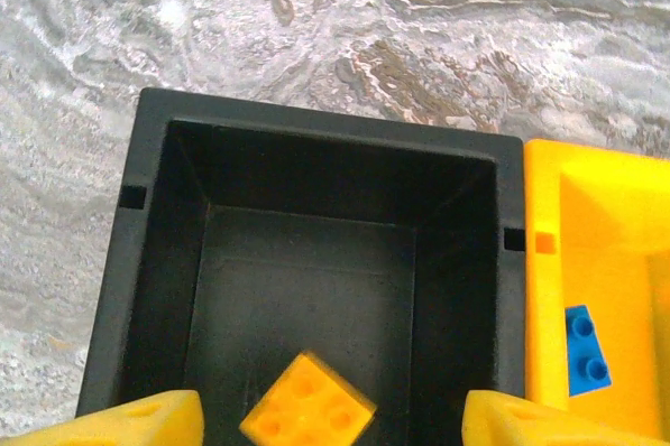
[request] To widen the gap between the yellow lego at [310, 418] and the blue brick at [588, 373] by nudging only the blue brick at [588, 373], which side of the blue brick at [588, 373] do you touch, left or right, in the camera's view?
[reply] Left.
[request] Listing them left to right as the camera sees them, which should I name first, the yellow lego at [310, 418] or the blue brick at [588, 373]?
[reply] The yellow lego.
